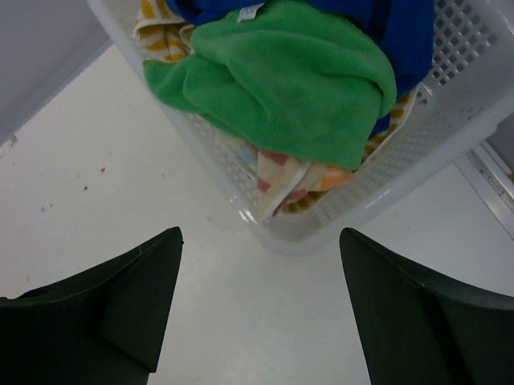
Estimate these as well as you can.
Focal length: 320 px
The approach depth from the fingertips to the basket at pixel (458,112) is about 15 cm.
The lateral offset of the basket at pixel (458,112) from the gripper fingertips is 17 cm right.
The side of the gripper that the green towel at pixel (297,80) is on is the right.
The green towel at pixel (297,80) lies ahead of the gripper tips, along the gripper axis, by 13 cm.
